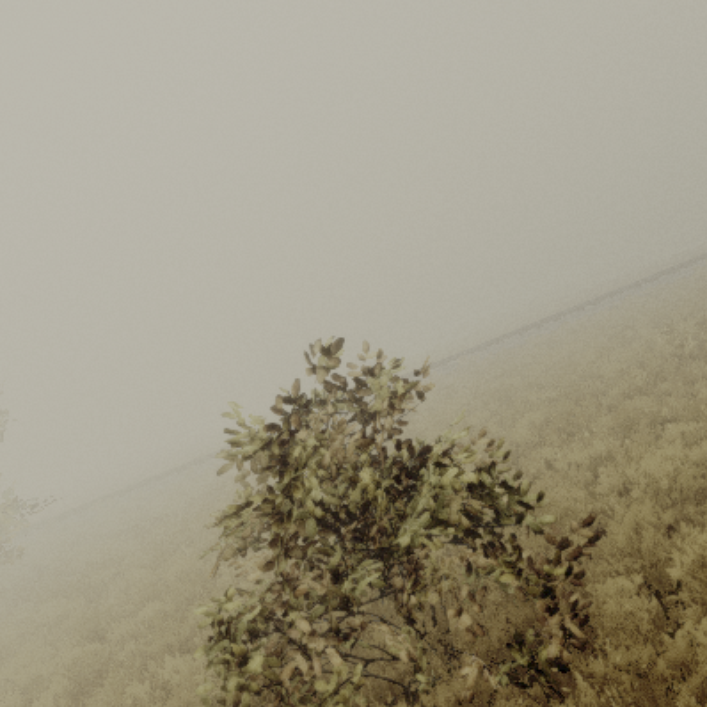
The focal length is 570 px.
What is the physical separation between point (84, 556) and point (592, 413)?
1596 cm

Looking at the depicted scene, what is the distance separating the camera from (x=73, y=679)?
784 cm

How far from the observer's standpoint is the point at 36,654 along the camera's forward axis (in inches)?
382

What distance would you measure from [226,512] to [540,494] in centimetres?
241

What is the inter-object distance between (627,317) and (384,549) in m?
17.4

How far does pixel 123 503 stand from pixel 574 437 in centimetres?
2363

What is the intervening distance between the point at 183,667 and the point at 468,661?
416 cm

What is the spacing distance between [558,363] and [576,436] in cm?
769

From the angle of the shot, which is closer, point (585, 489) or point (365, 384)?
point (365, 384)

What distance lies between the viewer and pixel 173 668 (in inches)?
283

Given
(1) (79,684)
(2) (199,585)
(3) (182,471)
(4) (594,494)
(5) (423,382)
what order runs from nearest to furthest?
1. (4) (594,494)
2. (1) (79,684)
3. (2) (199,585)
4. (5) (423,382)
5. (3) (182,471)

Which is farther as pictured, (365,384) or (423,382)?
(423,382)

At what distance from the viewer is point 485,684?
3.92 metres

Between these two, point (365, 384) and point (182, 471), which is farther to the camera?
point (182, 471)

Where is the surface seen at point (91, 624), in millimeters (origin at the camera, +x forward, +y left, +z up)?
(9612, 4065, -4337)

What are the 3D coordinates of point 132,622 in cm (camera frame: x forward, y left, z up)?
(892, 321, -404)

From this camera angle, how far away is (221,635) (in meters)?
4.20

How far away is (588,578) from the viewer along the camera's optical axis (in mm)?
5163

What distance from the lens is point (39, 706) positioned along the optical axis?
7743mm

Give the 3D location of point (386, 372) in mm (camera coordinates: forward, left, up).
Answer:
(4879, -311, -172)

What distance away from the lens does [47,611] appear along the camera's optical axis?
12238mm

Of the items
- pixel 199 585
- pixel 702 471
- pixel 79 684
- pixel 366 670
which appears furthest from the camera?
pixel 199 585

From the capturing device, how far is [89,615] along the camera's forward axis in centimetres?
1029
